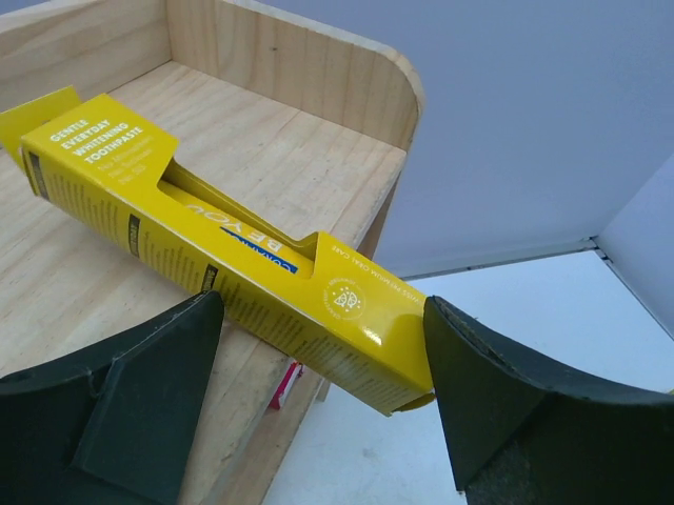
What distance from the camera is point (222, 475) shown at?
13.4 cm

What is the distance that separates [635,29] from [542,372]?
636mm

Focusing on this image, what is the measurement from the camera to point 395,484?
52.9 centimetres

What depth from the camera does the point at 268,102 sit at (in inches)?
10.71

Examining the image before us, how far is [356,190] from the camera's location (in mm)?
229

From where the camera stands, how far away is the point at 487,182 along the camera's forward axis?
2.171 feet

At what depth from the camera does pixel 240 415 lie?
143 millimetres

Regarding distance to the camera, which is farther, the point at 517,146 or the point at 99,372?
the point at 517,146

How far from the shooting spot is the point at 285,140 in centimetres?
24.9

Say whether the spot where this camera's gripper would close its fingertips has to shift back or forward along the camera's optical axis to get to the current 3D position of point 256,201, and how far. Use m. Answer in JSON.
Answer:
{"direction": "forward", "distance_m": 0.062}

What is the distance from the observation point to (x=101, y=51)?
234mm

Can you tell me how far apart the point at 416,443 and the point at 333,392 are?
0.133 m

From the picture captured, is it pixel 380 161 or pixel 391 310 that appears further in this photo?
pixel 380 161

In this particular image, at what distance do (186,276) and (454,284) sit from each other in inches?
26.47

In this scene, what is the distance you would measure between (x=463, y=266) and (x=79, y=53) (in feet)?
2.329

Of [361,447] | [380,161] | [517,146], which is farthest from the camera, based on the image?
[517,146]

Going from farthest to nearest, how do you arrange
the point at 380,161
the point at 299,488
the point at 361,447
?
the point at 361,447
the point at 299,488
the point at 380,161

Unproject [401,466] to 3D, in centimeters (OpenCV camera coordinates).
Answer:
(8.9, 27.7, 54.4)

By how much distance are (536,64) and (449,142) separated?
5.43 inches

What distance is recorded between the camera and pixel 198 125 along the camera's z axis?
0.245 metres

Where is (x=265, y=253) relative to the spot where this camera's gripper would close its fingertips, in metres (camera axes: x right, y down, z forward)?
(-0.020, -0.019, 0.003)

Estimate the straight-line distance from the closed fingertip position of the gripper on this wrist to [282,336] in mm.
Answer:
18

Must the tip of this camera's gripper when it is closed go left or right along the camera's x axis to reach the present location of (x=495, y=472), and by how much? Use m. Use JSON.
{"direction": "right", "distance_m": 0.037}

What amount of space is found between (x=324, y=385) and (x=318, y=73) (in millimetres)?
426

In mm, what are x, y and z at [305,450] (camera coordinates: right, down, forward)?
(-38, 255, 542)

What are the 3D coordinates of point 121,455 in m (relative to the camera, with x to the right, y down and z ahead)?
(-0.043, 0.040, 0.083)
